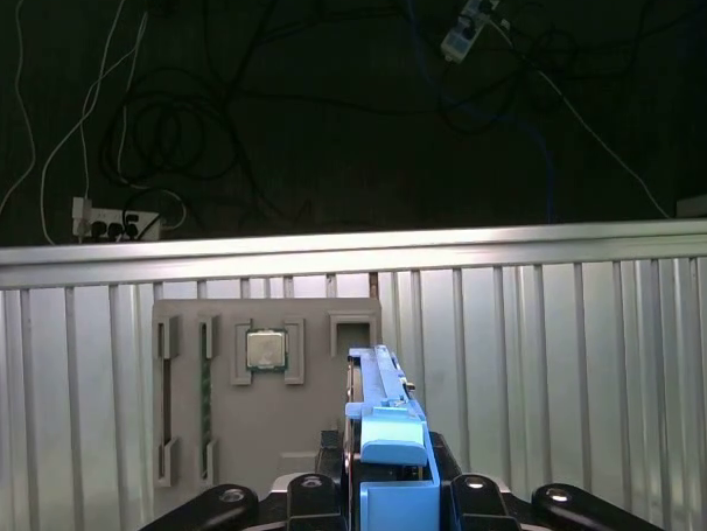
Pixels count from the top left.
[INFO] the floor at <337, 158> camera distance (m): 1.26
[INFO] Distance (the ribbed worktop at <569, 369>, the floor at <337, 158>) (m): 0.95
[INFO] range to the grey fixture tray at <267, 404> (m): 0.42
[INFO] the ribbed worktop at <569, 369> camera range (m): 0.44
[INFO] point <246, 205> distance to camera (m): 1.25
